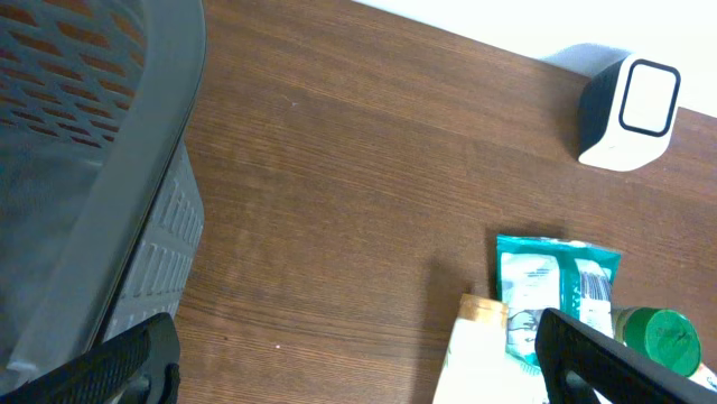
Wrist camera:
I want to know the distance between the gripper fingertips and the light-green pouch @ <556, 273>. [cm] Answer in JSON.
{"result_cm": 38.4}

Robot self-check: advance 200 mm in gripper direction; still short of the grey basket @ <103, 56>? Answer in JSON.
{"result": false}

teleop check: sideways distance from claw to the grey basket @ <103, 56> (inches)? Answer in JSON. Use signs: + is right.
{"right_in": -5.8}

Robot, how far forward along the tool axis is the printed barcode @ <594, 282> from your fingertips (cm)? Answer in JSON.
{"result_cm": 24.9}

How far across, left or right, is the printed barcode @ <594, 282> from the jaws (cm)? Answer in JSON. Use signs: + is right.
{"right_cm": 25.8}

